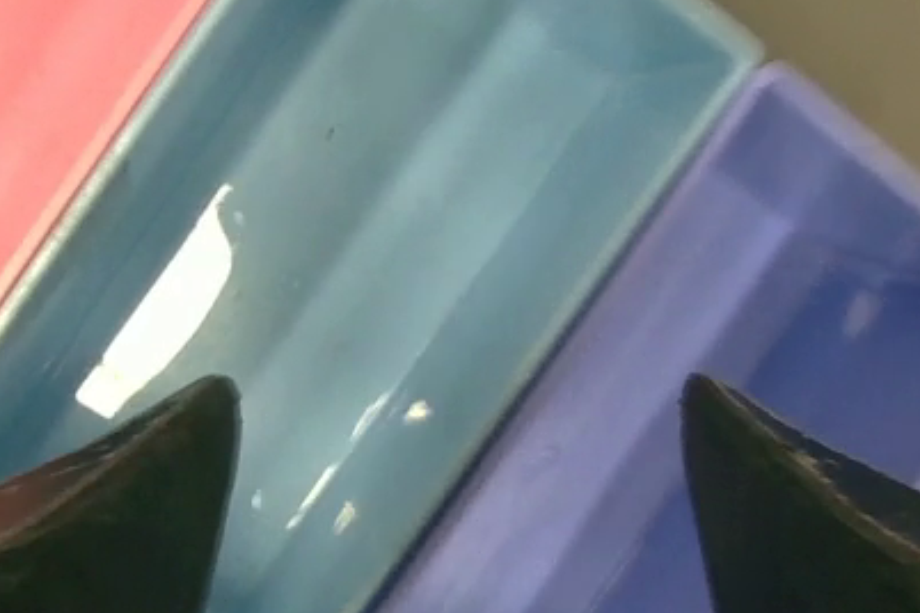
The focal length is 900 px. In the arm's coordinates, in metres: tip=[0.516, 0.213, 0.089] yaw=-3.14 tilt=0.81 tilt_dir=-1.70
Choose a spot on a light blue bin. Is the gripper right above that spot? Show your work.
Light blue bin: pixel (369, 225)
Going straight down, the gripper lands at: (425, 343)
Gap right in the image ≈ -0.013 m
Gap up in the image ≈ 0.027 m
Image right, in the arm's axes = (cos(yaw), sin(yaw)) = (cos(-3.14), sin(-3.14)) = (-1.000, -0.002)
Image up, in the arm's axes = (-sin(yaw), cos(yaw)) = (0.002, -1.000)
Move = gap right · image right + gap up · image up = -0.013 · (-1.000, -0.002) + 0.027 · (0.002, -1.000) = (0.013, -0.027) m
New position = tip + move = (0.516, 0.213) + (0.013, -0.027) = (0.529, 0.186) m
Distance to move = √(0.013² + (-0.027)²) = 0.030 m
Lined up (within 0.02 m)? 0.030 ≥ 0.02, so no
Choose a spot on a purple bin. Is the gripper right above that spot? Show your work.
Purple bin: pixel (866, 385)
Going straight down, the gripper lands at: (425, 343)
Gap right in the image ≈ 0.091 m
Gap up in the image ≈ -0.005 m
Image right, in the arm's axes = (cos(yaw), sin(yaw)) = (cos(-3.14), sin(-3.14)) = (-1.000, -0.002)
Image up, in the arm's axes = (-sin(yaw), cos(yaw)) = (0.002, -1.000)
Move = gap right · image right + gap up · image up = 0.091 · (-1.000, -0.002) + (-0.005) · (0.002, -1.000) = (-0.091, 0.005) m
New position = tip + move = (0.516, 0.213) + (-0.091, 0.005) = (0.425, 0.218) m
Distance to move = √((-0.091)² + 0.005²) = 0.091 m
Lined up (within 0.02 m)? 0.091 ≥ 0.02, so no
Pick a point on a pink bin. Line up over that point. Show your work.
Pink bin: pixel (1, 21)
Going straight down, the gripper lands at: (425, 343)
Gap right in the image ≈ -0.092 m
Gap up in the image ≈ 0.070 m
Image right, in the arm's axes = (cos(yaw), sin(yaw)) = (cos(-3.14), sin(-3.14)) = (-1.000, -0.002)
Image up, in the arm's axes = (-sin(yaw), cos(yaw)) = (0.002, -1.000)
Move = gap right · image right + gap up · image up = -0.092 · (-1.000, -0.002) + 0.070 · (0.002, -1.000) = (0.092, -0.070) m
New position = tip + move = (0.516, 0.213) + (0.092, -0.070) = (0.608, 0.143) m
Distance to move = √(0.092² + (-0.070)²) = 0.116 m
Lined up to begin with (within 0.02 m)? 0.116 ≥ 0.02, so no
